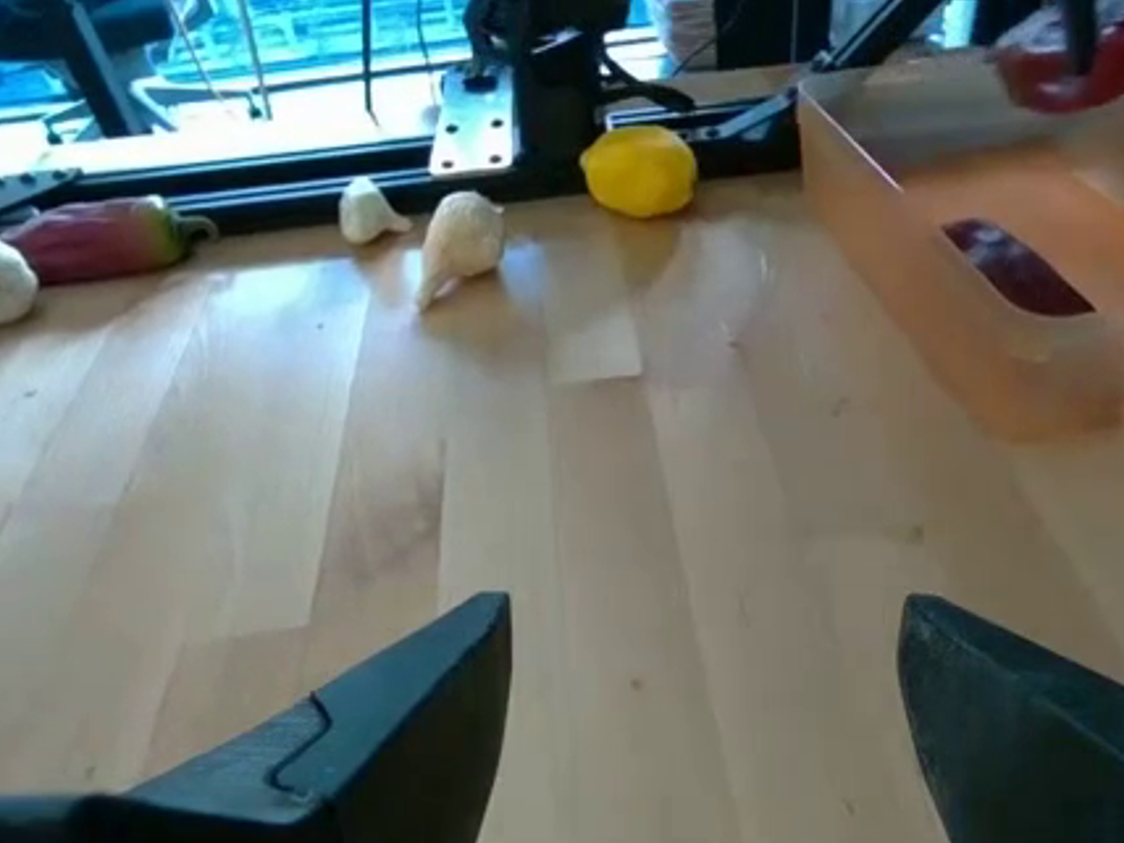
**Question:** Choose right or left: which side of the dark red chili pepper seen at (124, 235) is the lemon on in the image?
A) left B) right
**Answer:** B

**Question:** Does the lemon measure more than 5.3 centimeters in width?
A) Yes B) No
**Answer:** A

